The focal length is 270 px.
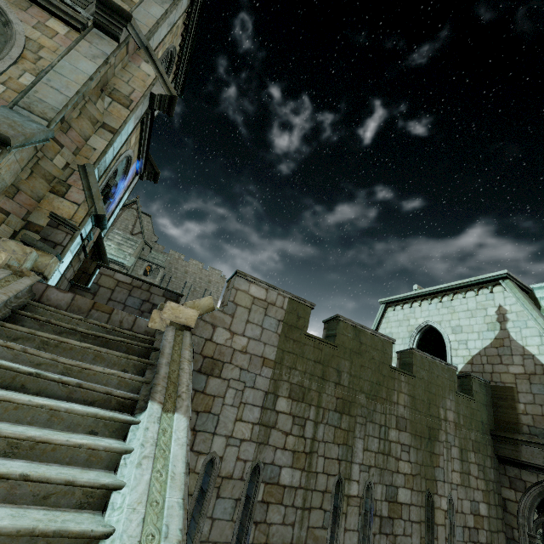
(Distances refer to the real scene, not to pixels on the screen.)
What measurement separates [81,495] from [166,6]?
13.6 meters

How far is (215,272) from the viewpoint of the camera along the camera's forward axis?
44.4 m

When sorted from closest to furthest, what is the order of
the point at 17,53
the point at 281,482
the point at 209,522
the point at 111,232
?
the point at 209,522 → the point at 281,482 → the point at 17,53 → the point at 111,232

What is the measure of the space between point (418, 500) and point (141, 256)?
37.9 metres

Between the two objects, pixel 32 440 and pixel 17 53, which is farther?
pixel 17 53

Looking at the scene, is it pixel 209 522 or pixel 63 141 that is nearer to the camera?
pixel 209 522

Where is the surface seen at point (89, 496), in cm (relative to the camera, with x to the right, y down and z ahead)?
(-169, 209, 253)

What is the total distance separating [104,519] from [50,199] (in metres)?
6.53

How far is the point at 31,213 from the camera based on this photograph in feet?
19.7

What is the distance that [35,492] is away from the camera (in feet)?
7.78

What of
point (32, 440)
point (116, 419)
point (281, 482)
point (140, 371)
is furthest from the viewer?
point (281, 482)

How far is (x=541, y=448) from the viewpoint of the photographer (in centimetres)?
838

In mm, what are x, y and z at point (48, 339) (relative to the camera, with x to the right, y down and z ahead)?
(-3175, 958, 3855)

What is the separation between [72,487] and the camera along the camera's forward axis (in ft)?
8.17

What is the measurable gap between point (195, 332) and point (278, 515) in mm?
4044

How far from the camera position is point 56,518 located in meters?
2.26

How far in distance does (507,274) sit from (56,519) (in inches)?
577

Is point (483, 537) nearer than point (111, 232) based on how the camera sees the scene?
Yes

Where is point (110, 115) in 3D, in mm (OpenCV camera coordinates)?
(-4446, -4329, 7508)

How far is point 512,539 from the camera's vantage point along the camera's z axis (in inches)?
330

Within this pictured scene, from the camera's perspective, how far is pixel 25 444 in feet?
8.61

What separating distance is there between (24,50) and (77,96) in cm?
140

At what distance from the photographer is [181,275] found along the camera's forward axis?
41625mm
